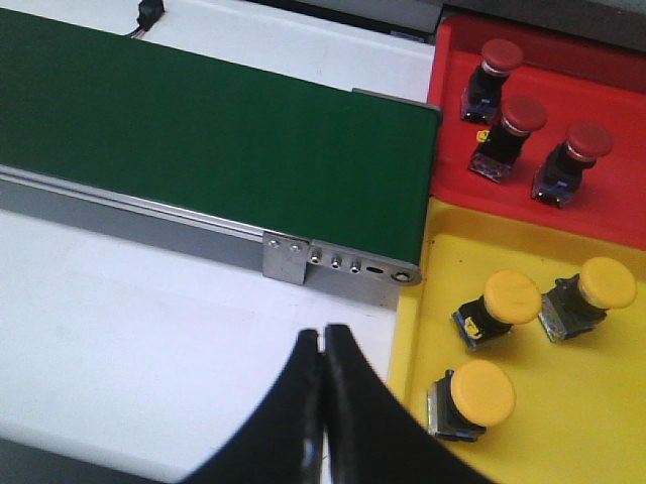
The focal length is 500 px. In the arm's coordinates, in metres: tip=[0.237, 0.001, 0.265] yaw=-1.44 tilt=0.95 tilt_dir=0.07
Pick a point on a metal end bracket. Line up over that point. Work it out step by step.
Metal end bracket: pixel (288, 257)
Spot straight below the gripper: below the picture
Error right in the picture ≈ -0.011 m
Error up in the picture ≈ 0.149 m
Picture right, in the arm's axes = (cos(yaw), sin(yaw)) = (cos(-1.44), sin(-1.44)) = (0.130, -0.991)
Picture up, in the arm's axes = (-sin(yaw), cos(yaw)) = (0.991, 0.130)
Move = error right × picture right + error up × picture up = -0.011 × (0.130, -0.991) + 0.149 × (0.991, 0.130) = (0.146, 0.030) m
Target = tip + move = (0.237, 0.001) + (0.146, 0.030) = (0.383, 0.031) m
Length of the move = √(0.146² + 0.030²) = 0.149 m
Lined up before the move (within 0.02 m)? 0.149 ≥ 0.02, so no
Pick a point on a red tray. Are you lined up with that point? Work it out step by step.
Red tray: pixel (616, 207)
Spot straight below the gripper: below the picture
Error right in the picture ≈ 0.292 m
Error up in the picture ≈ 0.238 m
Picture right, in the arm's axes = (cos(yaw), sin(yaw)) = (cos(-1.44), sin(-1.44)) = (0.130, -0.991)
Picture up, in the arm's axes = (-sin(yaw), cos(yaw)) = (0.991, 0.130)
Move = error right × picture right + error up × picture up = 0.292 × (0.130, -0.991) + 0.238 × (0.991, 0.130) = (0.274, -0.258) m
Target = tip + move = (0.237, 0.001) + (0.274, -0.258) = (0.511, -0.257) m
Length of the move = √(0.274² + (-0.258)²) = 0.376 m
Lined up (within 0.02 m)? 0.376 ≥ 0.02, so no
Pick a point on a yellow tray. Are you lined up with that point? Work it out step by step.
Yellow tray: pixel (585, 435)
Spot straight below the gripper: below the picture
Error right in the picture ≈ 0.205 m
Error up in the picture ≈ 0.039 m
Picture right, in the arm's axes = (cos(yaw), sin(yaw)) = (cos(-1.44), sin(-1.44)) = (0.130, -0.991)
Picture up, in the arm's axes = (-sin(yaw), cos(yaw)) = (0.991, 0.130)
Move = error right × picture right + error up × picture up = 0.205 × (0.130, -0.991) + 0.039 × (0.991, 0.130) = (0.065, -0.198) m
Target = tip + move = (0.237, 0.001) + (0.065, -0.198) = (0.302, -0.197) m
Length of the move = √(0.065² + (-0.198)²) = 0.208 m
Lined up (within 0.02 m)? 0.208 ≥ 0.02, so no
